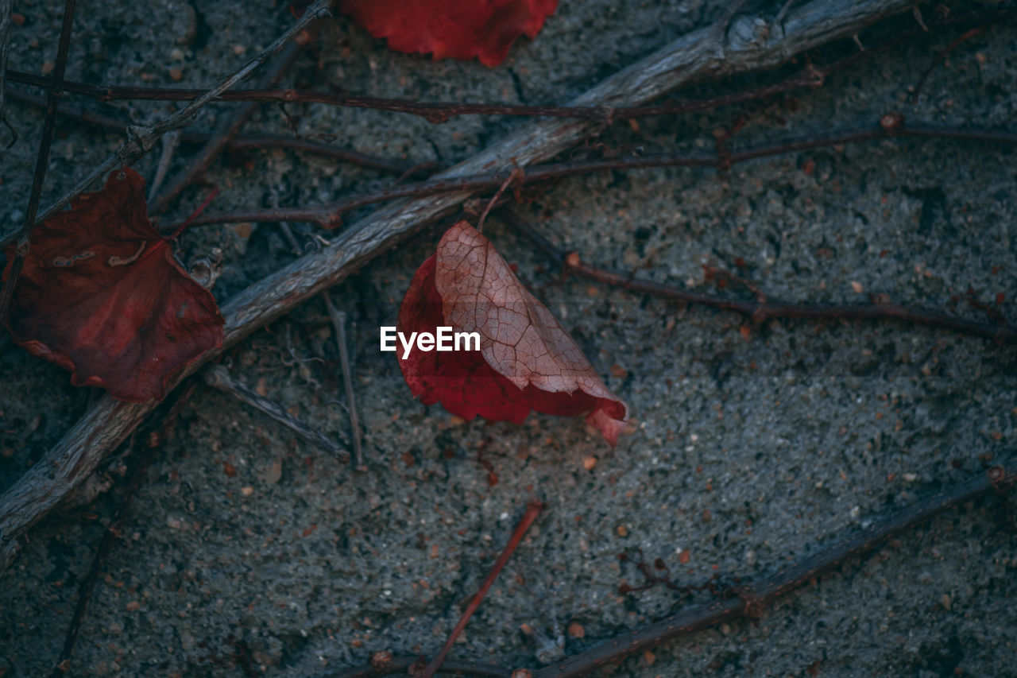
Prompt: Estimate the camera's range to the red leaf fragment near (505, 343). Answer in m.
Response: 0.208 m.

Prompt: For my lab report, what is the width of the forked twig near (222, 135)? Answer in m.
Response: 0.004 m.

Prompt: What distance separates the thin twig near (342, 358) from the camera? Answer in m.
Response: 0.229 m.

